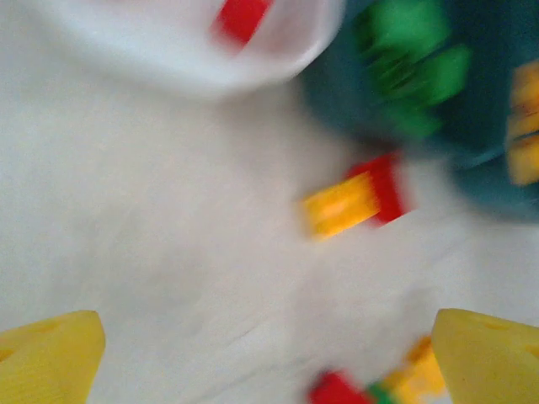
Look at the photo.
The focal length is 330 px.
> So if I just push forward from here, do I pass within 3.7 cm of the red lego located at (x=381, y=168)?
no
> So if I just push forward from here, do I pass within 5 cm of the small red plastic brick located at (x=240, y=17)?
no
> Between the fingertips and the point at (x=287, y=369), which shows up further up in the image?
The fingertips are further up in the image.
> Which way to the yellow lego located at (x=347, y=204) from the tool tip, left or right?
Hmm, right.
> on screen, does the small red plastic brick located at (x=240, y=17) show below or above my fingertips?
In the 2D image, the small red plastic brick located at (x=240, y=17) is above the fingertips.
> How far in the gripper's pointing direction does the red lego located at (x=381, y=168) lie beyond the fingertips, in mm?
Still 167 mm.
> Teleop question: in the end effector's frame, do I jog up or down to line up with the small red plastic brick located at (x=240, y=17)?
In the tool frame, pointing straight at the small red plastic brick located at (x=240, y=17) requires the gripper to move up.
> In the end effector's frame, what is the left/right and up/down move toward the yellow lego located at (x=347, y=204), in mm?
To center the yellow lego located at (x=347, y=204) on the tool axis, the gripper moves 59 mm right and 32 mm down.
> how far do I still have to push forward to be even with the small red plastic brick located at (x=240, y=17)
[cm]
Close to 16.7 cm.
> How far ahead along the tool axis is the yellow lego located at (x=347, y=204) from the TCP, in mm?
The yellow lego located at (x=347, y=204) is 145 mm ahead.
